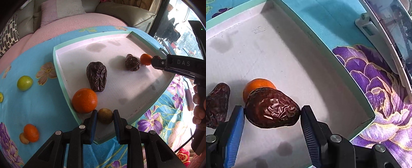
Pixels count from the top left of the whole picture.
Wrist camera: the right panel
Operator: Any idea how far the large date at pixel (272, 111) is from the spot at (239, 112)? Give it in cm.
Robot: approx. 2.4 centimeters
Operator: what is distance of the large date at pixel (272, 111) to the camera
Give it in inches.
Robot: approx. 4.4 inches
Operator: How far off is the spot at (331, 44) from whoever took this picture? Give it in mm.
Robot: approx. 206 millimeters
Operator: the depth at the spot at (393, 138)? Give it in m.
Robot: approx. 0.157 meters
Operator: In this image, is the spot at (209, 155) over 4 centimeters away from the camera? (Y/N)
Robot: Y
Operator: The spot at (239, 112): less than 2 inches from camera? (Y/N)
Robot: N
